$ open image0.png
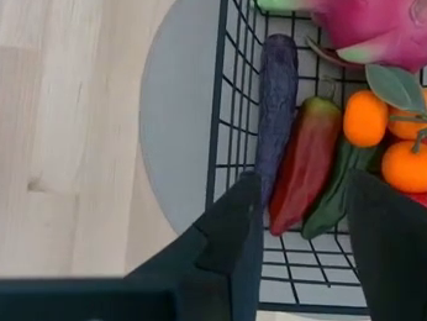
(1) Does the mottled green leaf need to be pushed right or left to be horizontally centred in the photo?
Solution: Left
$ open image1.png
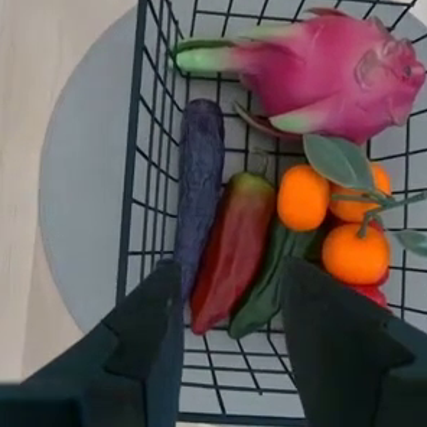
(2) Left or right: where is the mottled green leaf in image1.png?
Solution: Right
